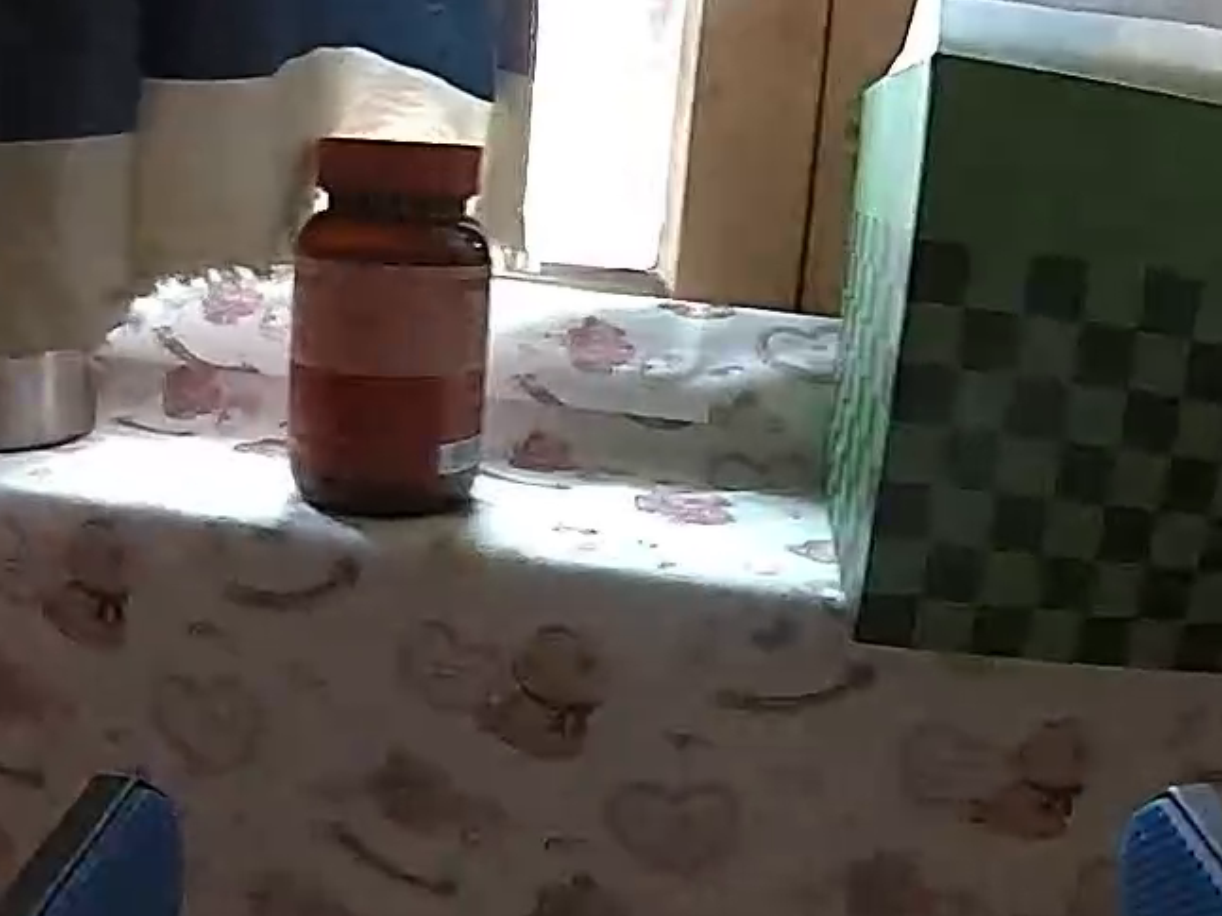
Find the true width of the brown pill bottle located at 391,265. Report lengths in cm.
Roughly 5.4cm.

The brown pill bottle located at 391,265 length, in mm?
I make the brown pill bottle located at 391,265 about 101mm.

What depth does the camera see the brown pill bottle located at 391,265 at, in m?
0.300m, roughly.

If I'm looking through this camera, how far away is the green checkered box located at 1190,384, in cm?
Looks like 23.8cm.

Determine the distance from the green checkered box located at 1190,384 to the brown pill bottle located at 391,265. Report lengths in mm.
It's about 202mm.

